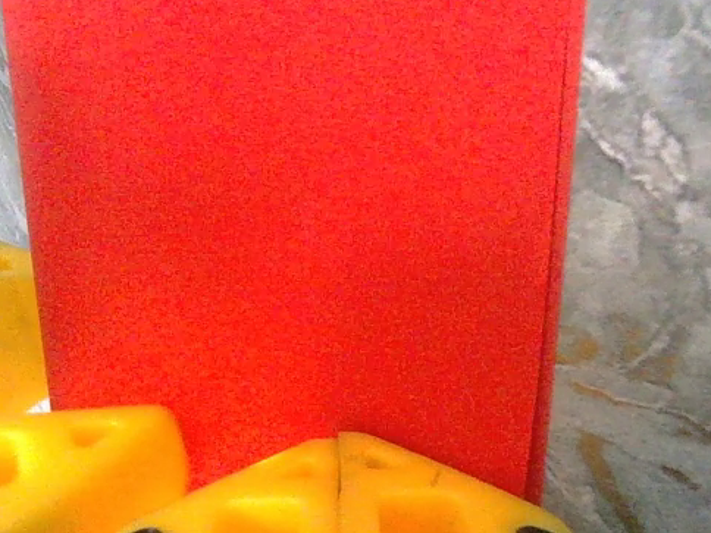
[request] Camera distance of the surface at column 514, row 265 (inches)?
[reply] 2.8 inches
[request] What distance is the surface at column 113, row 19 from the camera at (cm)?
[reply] 8.8 centimetres
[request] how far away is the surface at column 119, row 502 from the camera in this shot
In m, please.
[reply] 0.076 metres
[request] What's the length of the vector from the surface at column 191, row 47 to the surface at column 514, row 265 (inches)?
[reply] 2.2 inches
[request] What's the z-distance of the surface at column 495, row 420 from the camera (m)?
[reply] 0.076 metres
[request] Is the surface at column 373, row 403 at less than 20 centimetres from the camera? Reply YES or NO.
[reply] YES
